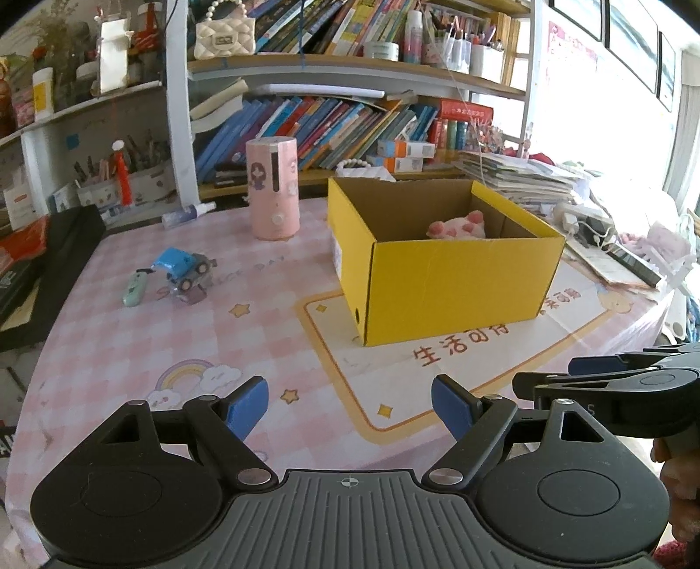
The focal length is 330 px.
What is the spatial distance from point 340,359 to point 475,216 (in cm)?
28.9

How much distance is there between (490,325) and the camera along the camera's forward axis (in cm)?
37.2

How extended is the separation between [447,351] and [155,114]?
928 millimetres

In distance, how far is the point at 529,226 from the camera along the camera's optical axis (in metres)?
0.378

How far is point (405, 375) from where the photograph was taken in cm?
31.2

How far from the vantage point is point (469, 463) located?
0.063 m

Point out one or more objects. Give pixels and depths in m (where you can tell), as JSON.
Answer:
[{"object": "bookshelf", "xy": [350, 123], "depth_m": 0.734}, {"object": "pink plush toy", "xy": [457, 228], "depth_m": 0.442}, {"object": "blue toy truck", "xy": [182, 269], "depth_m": 0.360}, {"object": "black case", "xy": [53, 272]}, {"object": "yellow cardboard box", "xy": [455, 289], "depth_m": 0.321}, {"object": "mint green remote", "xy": [134, 289], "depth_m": 0.381}]

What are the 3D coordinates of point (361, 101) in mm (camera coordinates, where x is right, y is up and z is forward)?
(23, 500, 707)

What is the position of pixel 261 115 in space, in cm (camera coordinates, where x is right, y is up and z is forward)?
(-20.9, 43.2, 64.8)

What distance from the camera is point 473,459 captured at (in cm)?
6.5

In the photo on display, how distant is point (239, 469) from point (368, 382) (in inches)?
9.78

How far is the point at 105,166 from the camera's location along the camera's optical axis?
0.610m

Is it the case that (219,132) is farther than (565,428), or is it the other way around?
(219,132)

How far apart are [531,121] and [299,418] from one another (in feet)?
3.432

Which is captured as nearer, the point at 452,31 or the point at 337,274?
the point at 337,274

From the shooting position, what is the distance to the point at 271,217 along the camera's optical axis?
51.1 centimetres

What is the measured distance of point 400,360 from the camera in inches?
12.90

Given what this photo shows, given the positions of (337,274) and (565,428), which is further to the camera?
(337,274)
